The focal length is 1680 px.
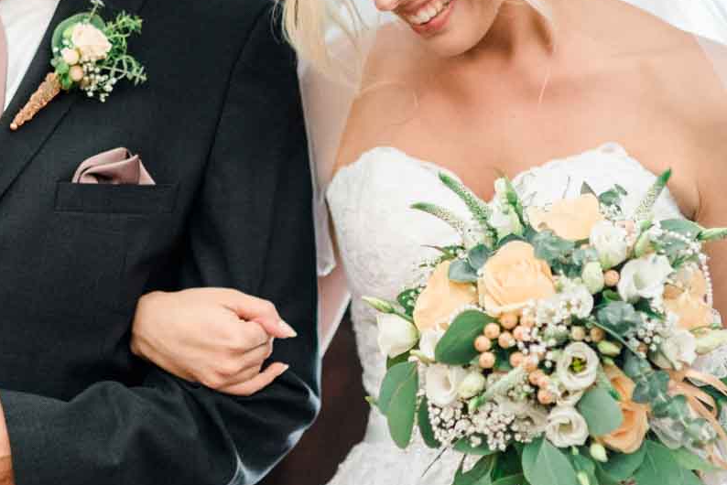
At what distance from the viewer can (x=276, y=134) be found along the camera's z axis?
2057 mm

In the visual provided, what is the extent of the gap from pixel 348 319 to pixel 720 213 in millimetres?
1846

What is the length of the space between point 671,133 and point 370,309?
448 millimetres

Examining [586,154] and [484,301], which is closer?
[484,301]

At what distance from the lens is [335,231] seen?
7.56ft

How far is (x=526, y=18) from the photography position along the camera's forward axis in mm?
2216

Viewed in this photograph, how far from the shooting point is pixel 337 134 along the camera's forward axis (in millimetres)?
2319

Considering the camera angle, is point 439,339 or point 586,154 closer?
point 439,339

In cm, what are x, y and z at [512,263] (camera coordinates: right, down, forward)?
(15, 2, 172)

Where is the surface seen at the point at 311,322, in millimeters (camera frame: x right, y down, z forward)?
(-64, 98, 2073)

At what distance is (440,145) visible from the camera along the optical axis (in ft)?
7.24

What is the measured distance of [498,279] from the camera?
5.64 ft

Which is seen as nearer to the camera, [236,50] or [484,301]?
[484,301]

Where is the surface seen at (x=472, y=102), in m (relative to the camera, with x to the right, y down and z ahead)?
(0.14, -0.18, 2.22)

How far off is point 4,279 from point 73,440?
20 cm

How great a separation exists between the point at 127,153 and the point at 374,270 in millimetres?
407

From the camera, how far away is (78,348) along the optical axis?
74.8 inches

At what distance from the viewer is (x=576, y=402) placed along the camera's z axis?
5.62ft

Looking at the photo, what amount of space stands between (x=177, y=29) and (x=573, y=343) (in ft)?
2.15

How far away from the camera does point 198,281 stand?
2.01m

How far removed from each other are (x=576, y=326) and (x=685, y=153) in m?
0.49
